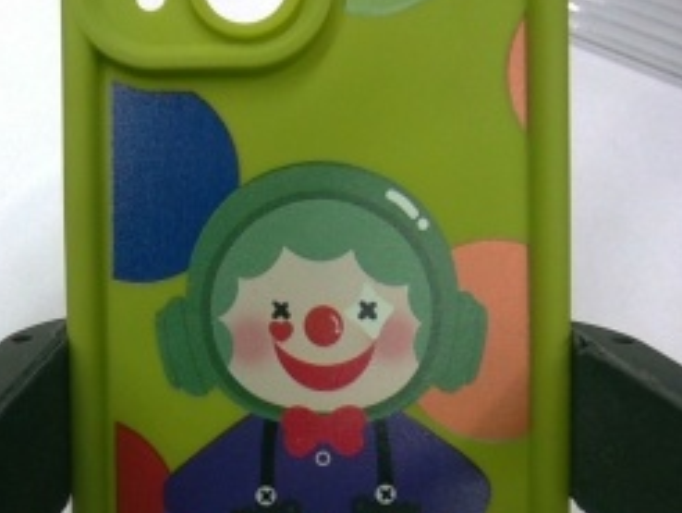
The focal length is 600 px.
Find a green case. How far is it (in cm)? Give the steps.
Location: (317, 151)
Endpoints: (70, 310), (566, 310)
Apparent size = 566 - 70 = 496 px
Actual size ~ 6.5 cm
Depth = focal length * actual size / apparent size = 600 * 6.5 / 496 = 7.9 cm
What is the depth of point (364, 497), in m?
0.080
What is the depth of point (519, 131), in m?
0.076
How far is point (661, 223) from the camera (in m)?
0.206
